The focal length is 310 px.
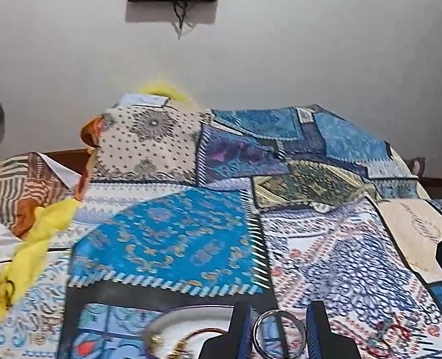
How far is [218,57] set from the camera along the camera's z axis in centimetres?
145.1

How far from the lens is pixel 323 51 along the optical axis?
1.480 m

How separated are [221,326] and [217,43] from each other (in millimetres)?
1412

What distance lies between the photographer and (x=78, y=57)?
133.6 centimetres

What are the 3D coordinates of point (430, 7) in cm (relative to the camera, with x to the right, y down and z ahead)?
(114.1, -110.1, 135.1)

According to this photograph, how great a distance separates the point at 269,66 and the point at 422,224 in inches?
49.54

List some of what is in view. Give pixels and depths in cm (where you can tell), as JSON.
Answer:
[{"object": "blue patchwork-print bedspread", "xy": [178, 241], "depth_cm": 36.9}, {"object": "plain silver metal ring", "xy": [280, 336]}, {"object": "red-and-gold beaded bracelet", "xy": [198, 337]}]

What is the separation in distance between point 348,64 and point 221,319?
1.625 m

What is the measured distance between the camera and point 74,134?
4.955 feet

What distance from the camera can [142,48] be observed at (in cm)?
137.7

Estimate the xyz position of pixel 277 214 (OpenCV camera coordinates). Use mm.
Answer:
(77, 47, 418)

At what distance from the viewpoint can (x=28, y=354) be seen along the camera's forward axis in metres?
0.242

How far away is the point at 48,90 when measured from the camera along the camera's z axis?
1376 mm

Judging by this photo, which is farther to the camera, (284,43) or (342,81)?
(342,81)

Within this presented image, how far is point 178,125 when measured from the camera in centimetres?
69.9

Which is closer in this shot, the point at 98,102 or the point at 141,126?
the point at 141,126

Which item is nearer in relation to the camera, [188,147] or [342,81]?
[188,147]

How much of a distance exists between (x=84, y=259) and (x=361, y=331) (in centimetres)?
29.0
